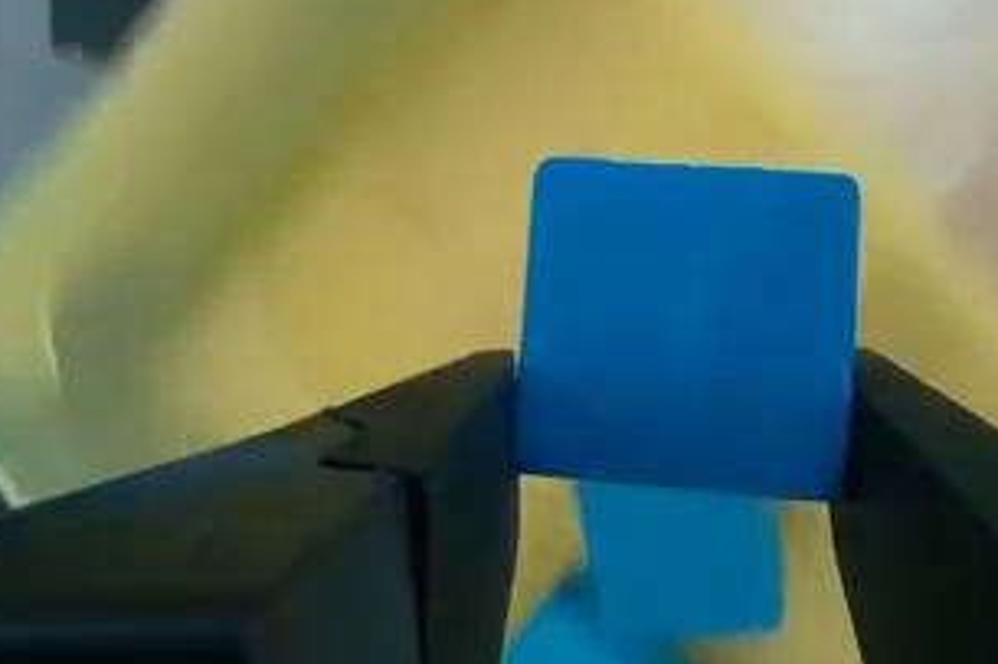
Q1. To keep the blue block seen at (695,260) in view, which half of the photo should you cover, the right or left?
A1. left

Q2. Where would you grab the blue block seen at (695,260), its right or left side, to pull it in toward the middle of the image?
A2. left

